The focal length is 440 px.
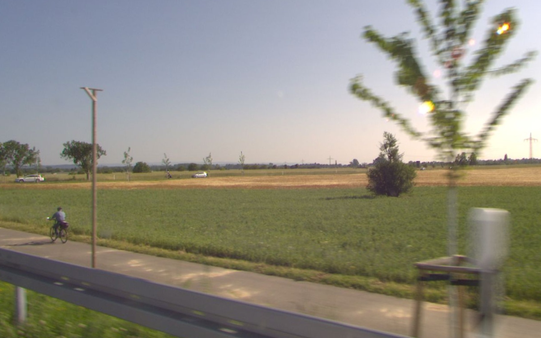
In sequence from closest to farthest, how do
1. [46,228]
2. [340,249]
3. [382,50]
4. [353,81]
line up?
[382,50] → [353,81] → [340,249] → [46,228]

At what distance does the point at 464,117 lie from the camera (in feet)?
14.0

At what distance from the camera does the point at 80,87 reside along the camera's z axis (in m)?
9.50

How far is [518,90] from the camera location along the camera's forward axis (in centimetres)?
443

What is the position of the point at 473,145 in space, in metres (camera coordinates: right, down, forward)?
(2.10, -0.24, 4.34)

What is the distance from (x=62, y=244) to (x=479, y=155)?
21.9m

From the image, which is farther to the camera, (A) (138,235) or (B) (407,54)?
(A) (138,235)

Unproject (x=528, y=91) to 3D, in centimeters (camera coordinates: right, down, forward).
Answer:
(276, -80, 441)

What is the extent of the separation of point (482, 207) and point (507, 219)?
624 cm

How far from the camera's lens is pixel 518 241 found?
1628 cm

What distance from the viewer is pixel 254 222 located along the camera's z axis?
2566 cm

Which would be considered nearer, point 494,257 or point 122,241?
point 494,257

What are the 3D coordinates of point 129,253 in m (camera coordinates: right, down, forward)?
(-5.92, 3.43, 19.65)

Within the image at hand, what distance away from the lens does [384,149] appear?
144 feet

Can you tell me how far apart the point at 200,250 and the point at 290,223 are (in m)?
6.88

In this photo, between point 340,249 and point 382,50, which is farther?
point 340,249

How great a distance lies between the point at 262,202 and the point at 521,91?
3492cm

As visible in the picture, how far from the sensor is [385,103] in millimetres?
4451

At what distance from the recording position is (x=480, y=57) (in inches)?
157

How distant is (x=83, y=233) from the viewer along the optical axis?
82.4ft

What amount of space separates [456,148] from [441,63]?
0.88 m

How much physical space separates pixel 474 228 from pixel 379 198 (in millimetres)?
18236

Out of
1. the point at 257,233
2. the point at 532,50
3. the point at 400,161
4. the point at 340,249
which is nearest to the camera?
the point at 532,50
